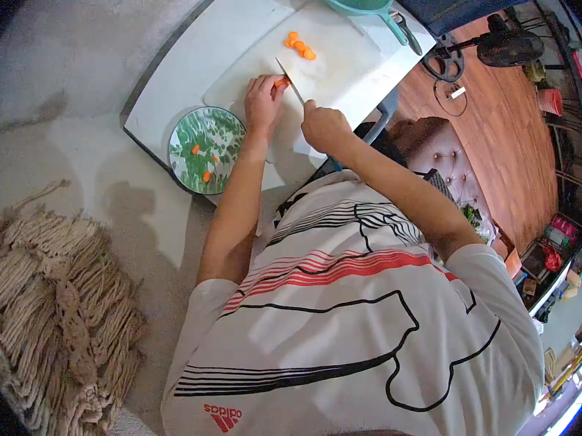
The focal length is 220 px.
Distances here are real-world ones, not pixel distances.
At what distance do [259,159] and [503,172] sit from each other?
7.144 ft

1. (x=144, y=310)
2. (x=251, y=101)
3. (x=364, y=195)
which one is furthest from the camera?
(x=251, y=101)

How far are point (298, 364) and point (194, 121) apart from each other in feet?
1.748

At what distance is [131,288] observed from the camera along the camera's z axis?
0.254m

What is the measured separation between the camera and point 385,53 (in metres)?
0.413

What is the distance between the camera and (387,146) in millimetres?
1072

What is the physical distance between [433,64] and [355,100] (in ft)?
4.119

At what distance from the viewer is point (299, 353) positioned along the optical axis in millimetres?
165

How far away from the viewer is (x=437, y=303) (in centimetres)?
15.9

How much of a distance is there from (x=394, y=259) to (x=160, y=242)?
41.9cm

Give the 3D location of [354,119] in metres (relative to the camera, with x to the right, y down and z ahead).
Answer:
(0.156, -0.242, 0.495)

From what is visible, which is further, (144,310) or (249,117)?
(249,117)

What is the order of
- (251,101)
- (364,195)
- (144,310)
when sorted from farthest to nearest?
(251,101) → (364,195) → (144,310)

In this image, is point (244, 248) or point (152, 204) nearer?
point (244, 248)

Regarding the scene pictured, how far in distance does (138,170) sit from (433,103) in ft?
5.526

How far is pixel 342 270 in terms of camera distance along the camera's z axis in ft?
0.723

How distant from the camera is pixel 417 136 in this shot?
95.2 centimetres

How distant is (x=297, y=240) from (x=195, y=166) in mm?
386

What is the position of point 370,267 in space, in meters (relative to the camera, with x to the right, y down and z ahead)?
(0.081, 0.051, 0.214)

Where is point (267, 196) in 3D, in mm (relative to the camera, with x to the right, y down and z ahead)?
(-56, -52, 541)

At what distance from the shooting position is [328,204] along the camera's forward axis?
1.079 ft

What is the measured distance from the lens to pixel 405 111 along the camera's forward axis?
1236mm

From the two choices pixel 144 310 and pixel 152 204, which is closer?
pixel 144 310
